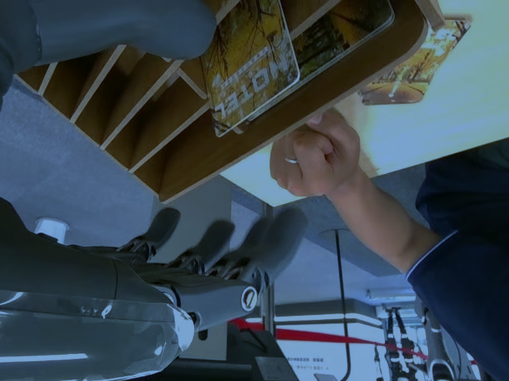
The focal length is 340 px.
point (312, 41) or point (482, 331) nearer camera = point (312, 41)
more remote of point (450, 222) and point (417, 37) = point (450, 222)
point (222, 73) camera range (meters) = 0.171
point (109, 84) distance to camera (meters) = 0.241
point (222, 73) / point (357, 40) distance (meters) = 0.063
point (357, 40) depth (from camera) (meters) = 0.154
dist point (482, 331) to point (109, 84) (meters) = 0.551
